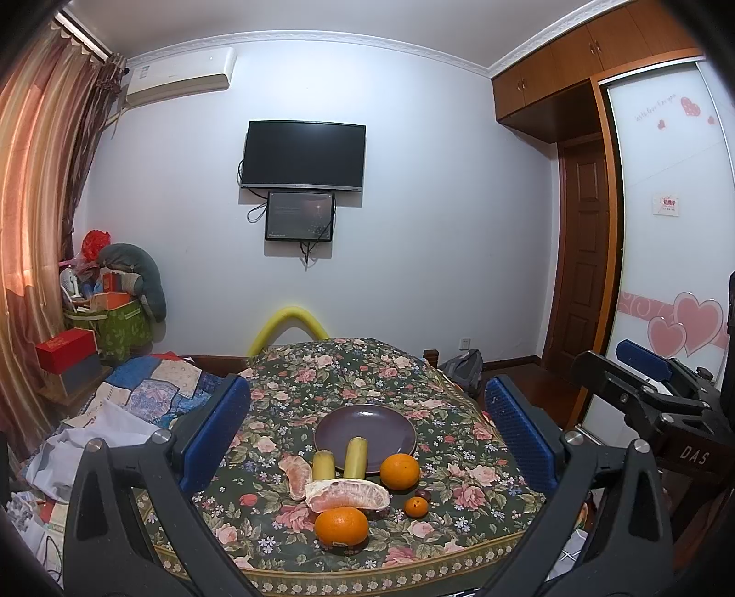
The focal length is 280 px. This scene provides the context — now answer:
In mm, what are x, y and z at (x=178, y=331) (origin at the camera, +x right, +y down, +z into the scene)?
(-1246, 234, 1541)

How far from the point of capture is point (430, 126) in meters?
1.66

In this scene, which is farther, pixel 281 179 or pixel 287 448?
pixel 281 179

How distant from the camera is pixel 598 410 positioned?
1.00 meters

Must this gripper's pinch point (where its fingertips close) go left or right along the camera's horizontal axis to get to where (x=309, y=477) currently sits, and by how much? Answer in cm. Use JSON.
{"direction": "left", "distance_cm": 9.2}

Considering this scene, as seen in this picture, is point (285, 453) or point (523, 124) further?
point (523, 124)

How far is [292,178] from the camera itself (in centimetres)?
147.9

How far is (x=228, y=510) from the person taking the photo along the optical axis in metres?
0.27

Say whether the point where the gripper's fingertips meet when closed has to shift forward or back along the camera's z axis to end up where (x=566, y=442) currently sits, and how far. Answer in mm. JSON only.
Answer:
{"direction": "back", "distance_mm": 65}

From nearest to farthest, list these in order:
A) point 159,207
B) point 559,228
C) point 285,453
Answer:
point 285,453, point 159,207, point 559,228

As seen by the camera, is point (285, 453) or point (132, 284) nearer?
point (285, 453)

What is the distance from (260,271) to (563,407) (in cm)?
224.4

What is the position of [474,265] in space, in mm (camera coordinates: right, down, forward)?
(762, -219, 1927)

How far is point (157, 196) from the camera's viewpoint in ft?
4.44

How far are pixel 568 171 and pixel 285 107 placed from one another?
222.1 cm

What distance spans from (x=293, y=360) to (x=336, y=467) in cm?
49.7

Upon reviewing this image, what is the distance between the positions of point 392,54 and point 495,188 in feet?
4.19

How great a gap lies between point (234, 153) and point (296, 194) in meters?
0.51

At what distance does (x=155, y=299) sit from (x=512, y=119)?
2.77 meters

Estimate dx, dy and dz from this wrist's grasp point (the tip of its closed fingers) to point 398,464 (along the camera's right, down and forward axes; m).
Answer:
(0.047, 0.224, 0.247)

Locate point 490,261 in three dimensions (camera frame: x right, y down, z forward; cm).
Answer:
(90.8, -25.7, 195.6)

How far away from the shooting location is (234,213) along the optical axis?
1512 millimetres

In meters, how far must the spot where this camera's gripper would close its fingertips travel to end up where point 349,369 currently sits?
0.75

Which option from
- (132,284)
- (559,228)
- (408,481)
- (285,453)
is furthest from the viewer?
(559,228)

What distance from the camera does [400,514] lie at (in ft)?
1.02

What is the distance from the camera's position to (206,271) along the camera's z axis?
152.8 centimetres

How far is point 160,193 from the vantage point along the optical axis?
53.36 inches
